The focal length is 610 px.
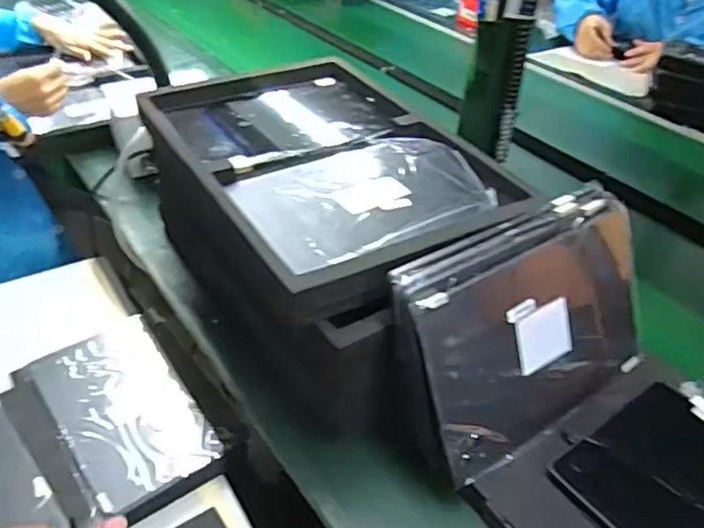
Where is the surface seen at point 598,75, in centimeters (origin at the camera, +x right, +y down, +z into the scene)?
(58.4, -44.5, 143.5)

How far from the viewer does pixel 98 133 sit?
103.3cm

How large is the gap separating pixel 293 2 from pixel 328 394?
141.2cm

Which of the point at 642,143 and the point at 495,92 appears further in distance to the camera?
the point at 642,143

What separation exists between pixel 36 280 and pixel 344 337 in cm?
62.5

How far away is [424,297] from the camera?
0.474m

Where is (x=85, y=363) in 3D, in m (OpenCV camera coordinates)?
(-0.333, 0.125, 0.758)

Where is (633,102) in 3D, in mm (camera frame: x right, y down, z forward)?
(597, -343, 1285)

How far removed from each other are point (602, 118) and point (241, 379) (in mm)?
1169

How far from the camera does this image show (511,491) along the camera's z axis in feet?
1.729

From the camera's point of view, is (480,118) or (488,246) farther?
(480,118)

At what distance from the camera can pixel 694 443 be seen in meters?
0.557

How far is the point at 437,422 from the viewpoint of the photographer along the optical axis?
493mm

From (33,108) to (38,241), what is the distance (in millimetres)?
316

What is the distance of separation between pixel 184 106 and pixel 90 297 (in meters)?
0.342

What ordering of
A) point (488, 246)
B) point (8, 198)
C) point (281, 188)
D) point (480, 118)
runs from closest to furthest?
point (488, 246), point (281, 188), point (480, 118), point (8, 198)

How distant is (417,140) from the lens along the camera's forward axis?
27.16 inches

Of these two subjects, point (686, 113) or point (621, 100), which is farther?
point (621, 100)

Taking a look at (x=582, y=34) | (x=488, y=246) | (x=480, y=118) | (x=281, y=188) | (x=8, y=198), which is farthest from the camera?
(x=582, y=34)

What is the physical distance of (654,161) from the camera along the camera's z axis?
52.55 inches

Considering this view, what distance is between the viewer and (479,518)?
0.523 metres

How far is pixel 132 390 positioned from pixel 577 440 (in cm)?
50.3

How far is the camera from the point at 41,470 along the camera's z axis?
63.4 cm
